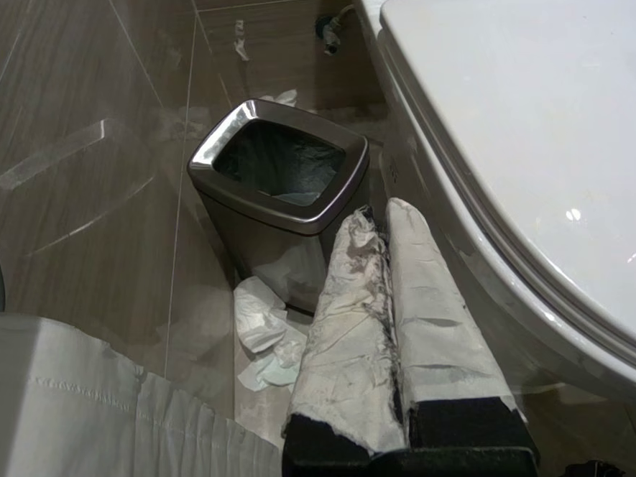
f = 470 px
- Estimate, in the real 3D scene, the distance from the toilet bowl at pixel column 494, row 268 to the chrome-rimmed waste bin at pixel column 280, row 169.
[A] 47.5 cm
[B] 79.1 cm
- A
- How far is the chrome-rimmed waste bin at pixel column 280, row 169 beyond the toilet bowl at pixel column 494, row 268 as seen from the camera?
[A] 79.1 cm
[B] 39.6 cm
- B
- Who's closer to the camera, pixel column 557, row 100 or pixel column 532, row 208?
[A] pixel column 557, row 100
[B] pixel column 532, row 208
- B
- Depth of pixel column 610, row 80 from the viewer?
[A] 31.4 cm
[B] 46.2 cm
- B
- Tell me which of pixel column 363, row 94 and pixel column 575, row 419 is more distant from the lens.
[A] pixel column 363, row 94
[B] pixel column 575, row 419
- A
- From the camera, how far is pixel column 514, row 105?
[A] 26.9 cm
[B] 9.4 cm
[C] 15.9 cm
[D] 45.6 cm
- D
